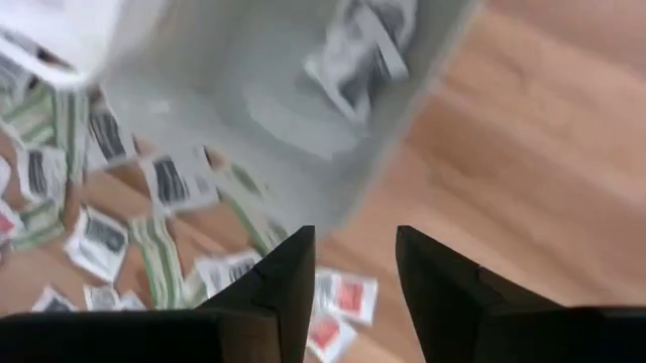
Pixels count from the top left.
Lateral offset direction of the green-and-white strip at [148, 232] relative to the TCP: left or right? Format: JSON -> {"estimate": "left"}
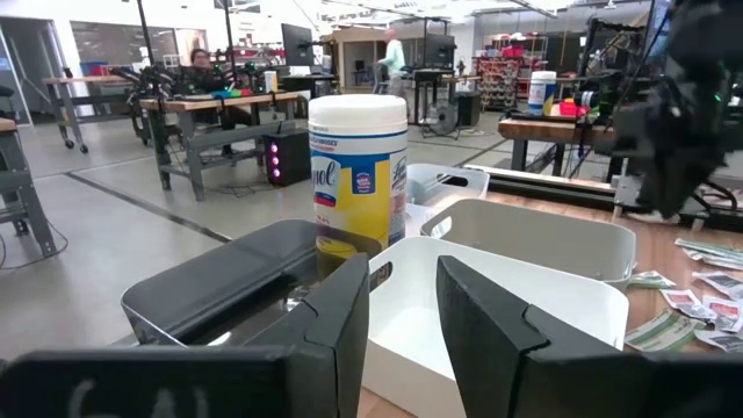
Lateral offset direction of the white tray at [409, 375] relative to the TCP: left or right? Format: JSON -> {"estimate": "right"}
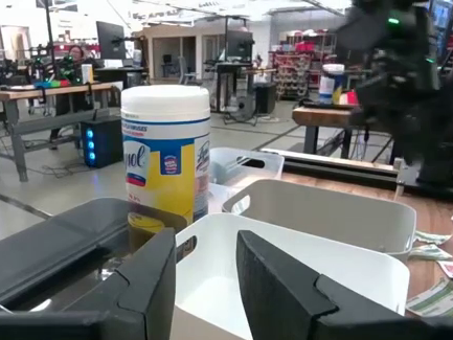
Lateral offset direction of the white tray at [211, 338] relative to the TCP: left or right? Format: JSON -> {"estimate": "right"}
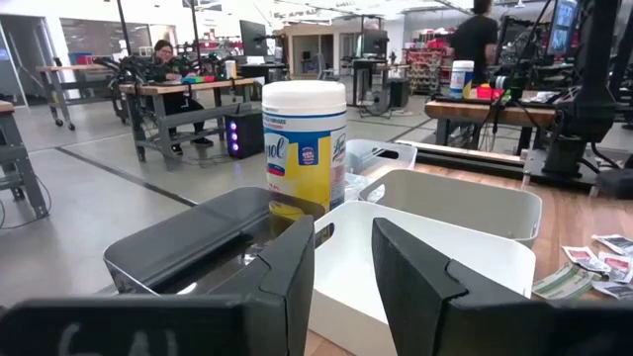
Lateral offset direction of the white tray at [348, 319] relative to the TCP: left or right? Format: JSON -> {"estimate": "right"}
